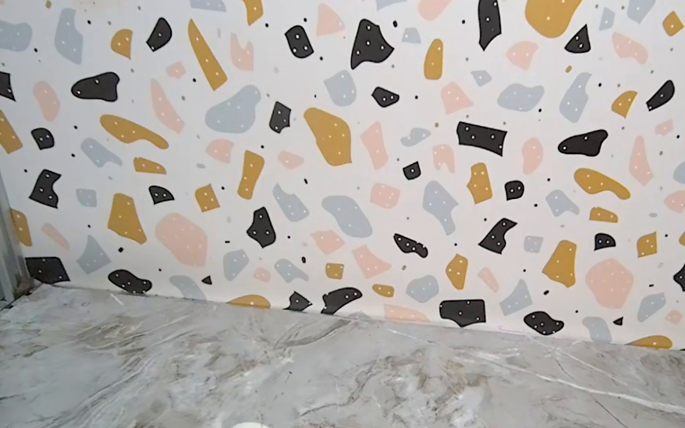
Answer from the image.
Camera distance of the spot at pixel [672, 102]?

Approx. 51.5 cm

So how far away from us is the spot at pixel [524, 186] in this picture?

Approx. 56.2 cm

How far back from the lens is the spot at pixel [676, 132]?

Approx. 52.1 cm

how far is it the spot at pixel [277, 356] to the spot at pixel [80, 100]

Approx. 31.8 cm

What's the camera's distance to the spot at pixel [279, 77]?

Approx. 57.2 cm

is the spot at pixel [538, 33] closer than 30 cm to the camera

No

